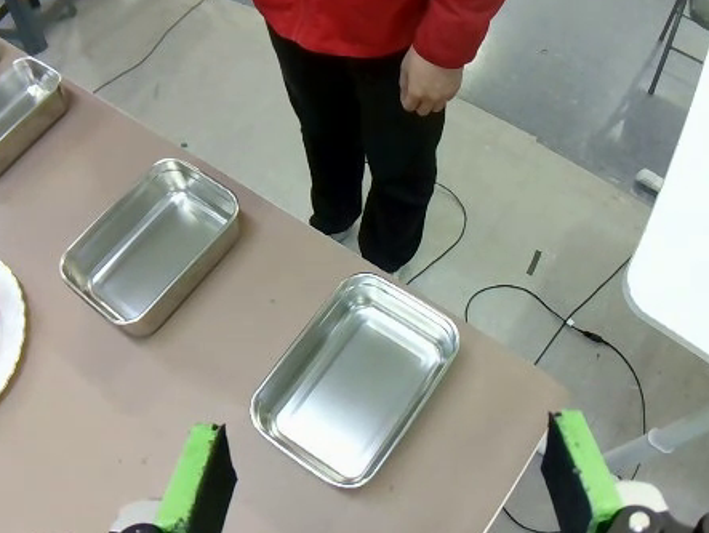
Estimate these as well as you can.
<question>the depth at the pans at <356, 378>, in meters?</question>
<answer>around 0.559 meters</answer>
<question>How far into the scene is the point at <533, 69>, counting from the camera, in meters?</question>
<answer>around 2.030 meters</answer>
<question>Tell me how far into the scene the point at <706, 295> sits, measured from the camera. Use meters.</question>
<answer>around 0.606 meters</answer>
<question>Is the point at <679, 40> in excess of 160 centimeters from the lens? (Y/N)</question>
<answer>Y</answer>
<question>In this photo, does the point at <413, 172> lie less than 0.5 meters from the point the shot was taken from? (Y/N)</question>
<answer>N</answer>
